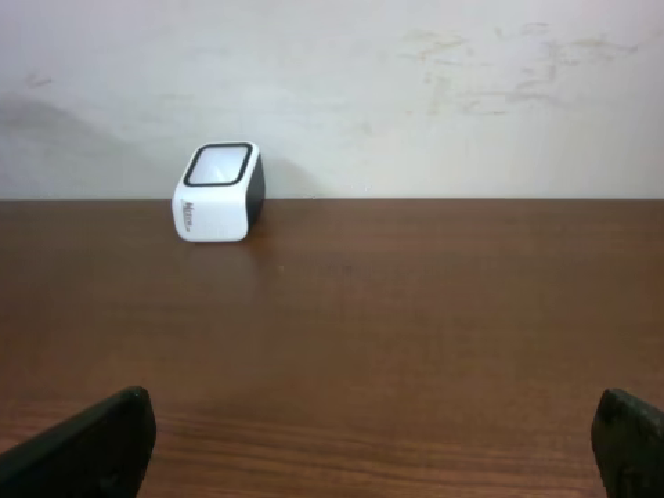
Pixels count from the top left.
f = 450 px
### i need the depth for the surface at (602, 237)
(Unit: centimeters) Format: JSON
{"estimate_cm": 48.3}

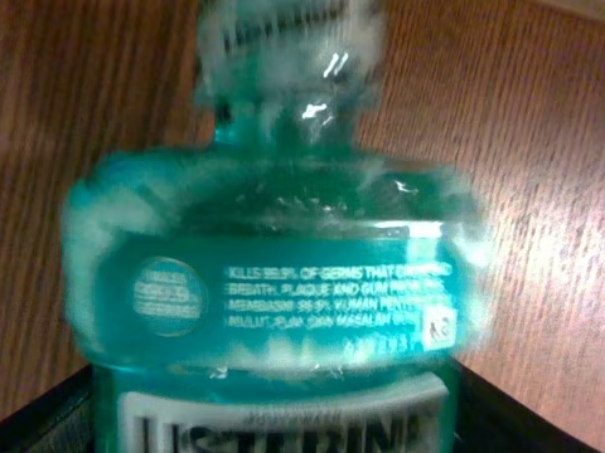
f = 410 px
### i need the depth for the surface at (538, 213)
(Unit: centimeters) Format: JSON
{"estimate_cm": 14.6}

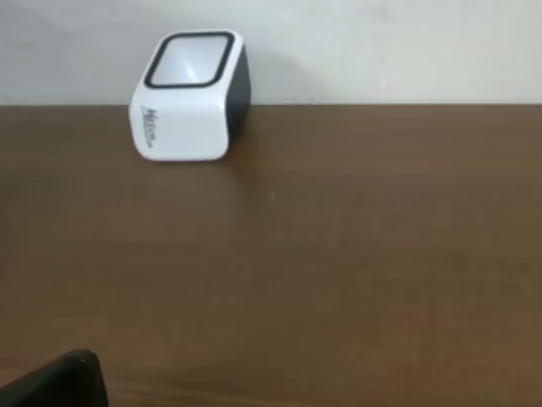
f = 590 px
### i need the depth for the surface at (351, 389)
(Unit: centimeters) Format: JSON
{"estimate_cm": 31.0}

